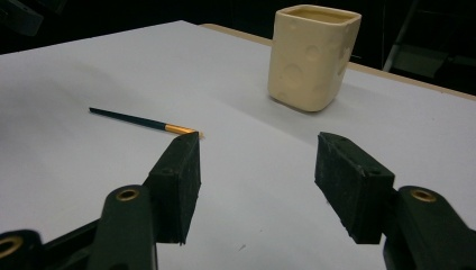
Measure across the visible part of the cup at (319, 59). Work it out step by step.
Physical span: about 9.4 cm
Endpoints: (271, 50), (347, 64)
Span in the image = sqrt((347 - 271)^2 + (64 - 50)^2) = 77 px
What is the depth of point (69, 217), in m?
0.18
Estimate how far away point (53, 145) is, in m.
0.25
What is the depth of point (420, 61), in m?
1.39
